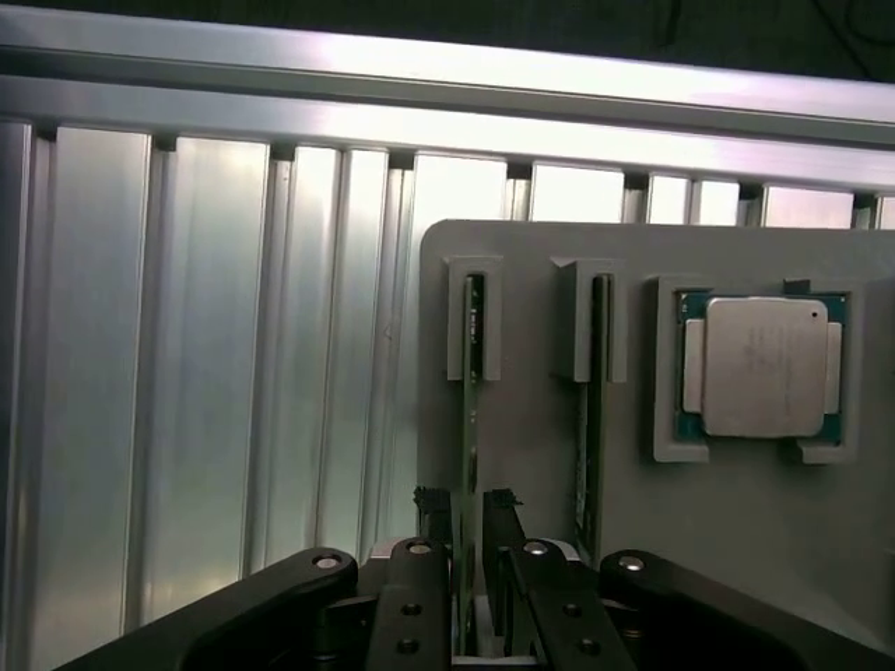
- Jaw opening for the square silver CPU socket? Answer in mm.
- 38 mm
- Distance of the square silver CPU socket from the lens? Answer in mm.
- 166 mm
